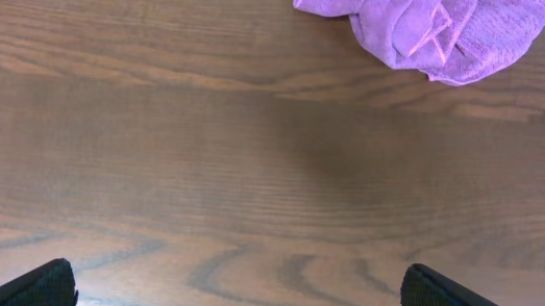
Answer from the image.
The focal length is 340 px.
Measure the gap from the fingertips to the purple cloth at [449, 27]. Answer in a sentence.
Distance from the claw tips to the purple cloth is estimated at 44.7 centimetres.
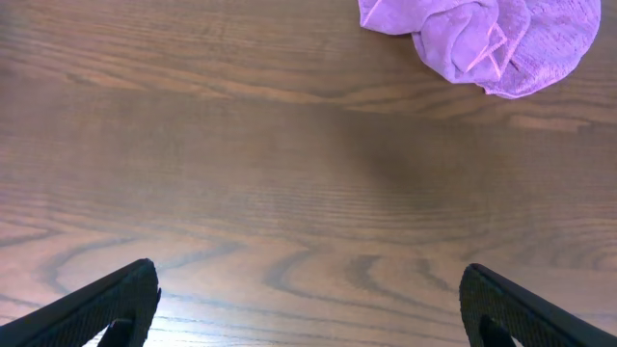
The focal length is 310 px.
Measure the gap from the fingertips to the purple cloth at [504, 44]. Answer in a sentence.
Distance from the claw tips to the purple cloth is estimated at 44.8 centimetres.
